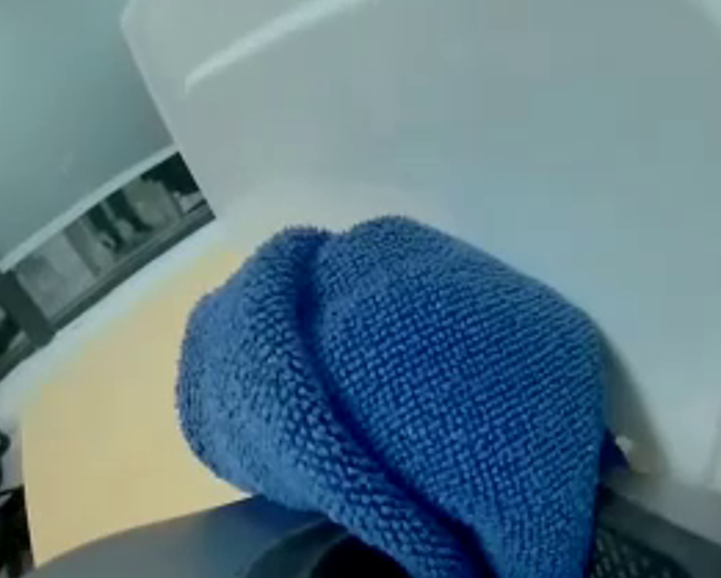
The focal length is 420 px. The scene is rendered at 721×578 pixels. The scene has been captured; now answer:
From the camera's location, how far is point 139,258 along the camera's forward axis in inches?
89.12

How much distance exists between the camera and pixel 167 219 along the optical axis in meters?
2.402

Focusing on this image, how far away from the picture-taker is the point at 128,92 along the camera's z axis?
2.038m

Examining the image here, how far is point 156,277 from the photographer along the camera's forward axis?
83.76 inches
